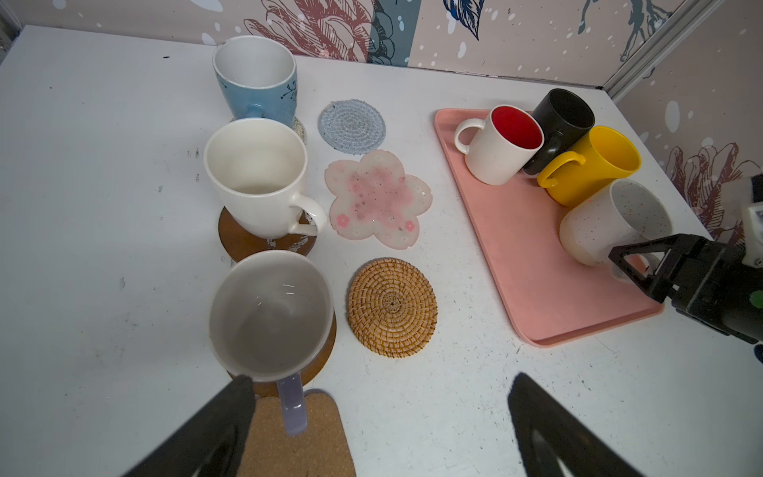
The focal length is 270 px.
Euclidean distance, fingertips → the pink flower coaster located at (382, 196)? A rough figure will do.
300 mm
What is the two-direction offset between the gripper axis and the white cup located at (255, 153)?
left: 120 mm, up: 34 mm
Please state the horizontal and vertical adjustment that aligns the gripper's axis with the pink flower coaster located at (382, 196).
right: 8 mm, down: 39 mm
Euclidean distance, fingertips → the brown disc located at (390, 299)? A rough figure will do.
220 mm
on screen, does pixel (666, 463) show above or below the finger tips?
below
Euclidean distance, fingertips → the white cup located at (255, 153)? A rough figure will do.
246 mm
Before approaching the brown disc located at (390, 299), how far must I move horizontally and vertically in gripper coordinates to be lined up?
right: 16 mm, down: 117 mm
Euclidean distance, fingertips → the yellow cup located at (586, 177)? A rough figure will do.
441 mm
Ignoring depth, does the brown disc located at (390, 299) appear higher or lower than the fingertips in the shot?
higher
